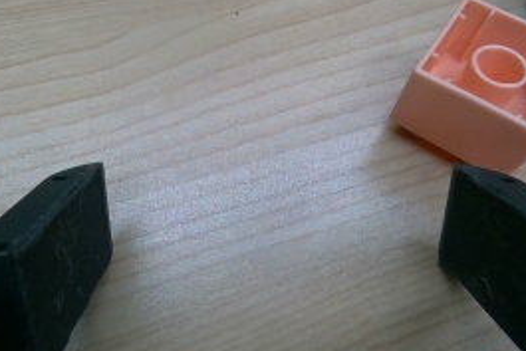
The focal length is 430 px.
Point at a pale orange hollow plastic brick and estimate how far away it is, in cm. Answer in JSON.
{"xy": [483, 100], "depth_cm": 9.3}
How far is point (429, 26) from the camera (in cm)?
13.8
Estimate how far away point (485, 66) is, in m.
0.10
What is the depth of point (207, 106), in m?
0.12
